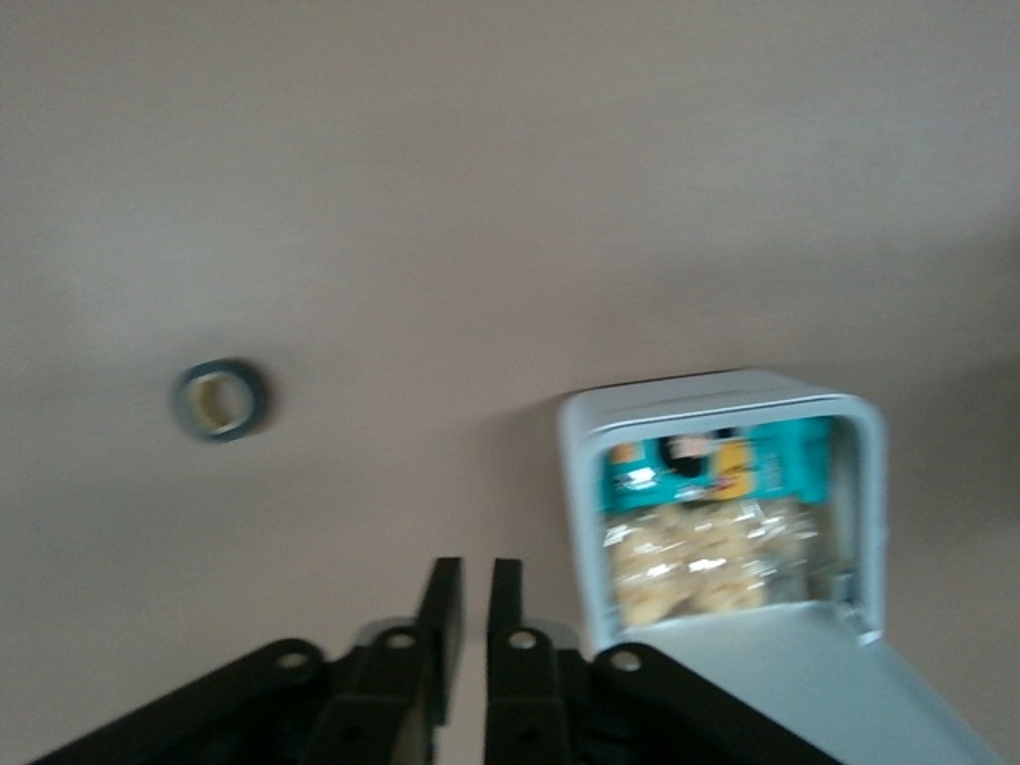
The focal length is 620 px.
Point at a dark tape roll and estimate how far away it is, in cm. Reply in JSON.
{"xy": [220, 400], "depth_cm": 40.8}
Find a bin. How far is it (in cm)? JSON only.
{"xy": [580, 478], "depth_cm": 30.0}
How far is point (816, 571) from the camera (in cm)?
32.3
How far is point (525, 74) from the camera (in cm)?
37.2
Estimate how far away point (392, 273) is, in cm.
39.4
